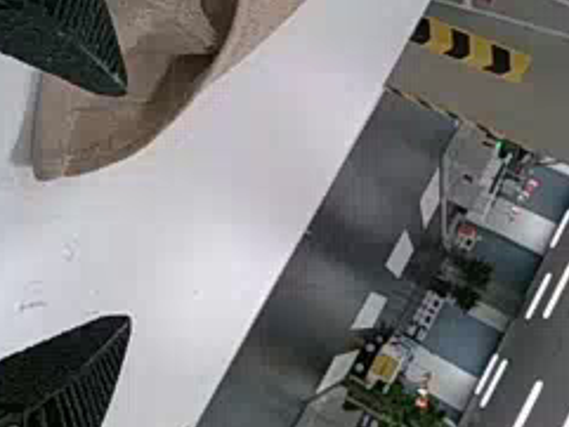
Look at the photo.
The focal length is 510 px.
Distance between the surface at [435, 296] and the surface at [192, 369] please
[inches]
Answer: 573.8
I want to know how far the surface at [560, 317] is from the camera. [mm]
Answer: 8529
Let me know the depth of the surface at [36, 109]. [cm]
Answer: 23.8
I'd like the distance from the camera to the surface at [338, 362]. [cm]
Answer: 698.3
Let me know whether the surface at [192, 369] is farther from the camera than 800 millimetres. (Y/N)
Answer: N
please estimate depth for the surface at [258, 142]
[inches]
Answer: 16.3
